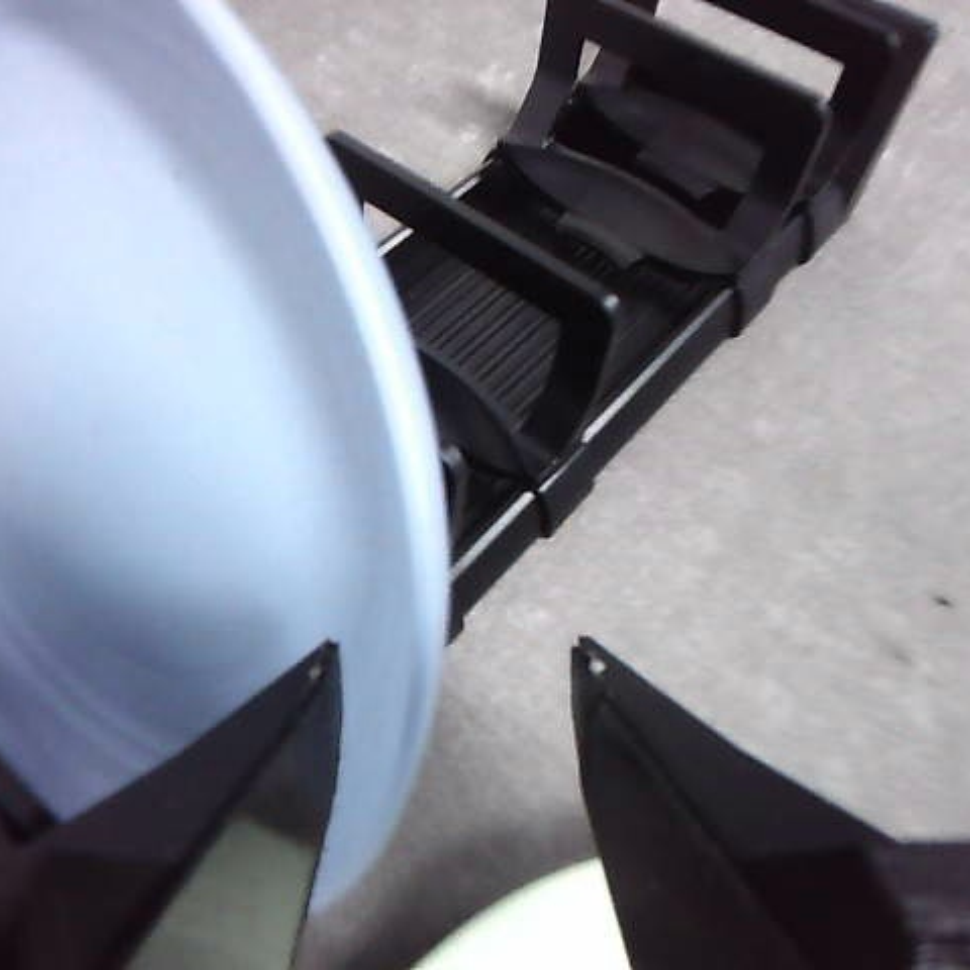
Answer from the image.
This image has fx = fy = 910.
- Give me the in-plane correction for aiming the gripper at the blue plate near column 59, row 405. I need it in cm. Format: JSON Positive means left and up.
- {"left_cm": 8.2, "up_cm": 2.1}
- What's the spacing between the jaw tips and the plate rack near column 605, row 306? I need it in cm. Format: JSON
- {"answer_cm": 13.1}
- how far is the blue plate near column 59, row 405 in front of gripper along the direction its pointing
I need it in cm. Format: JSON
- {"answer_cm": 6.8}
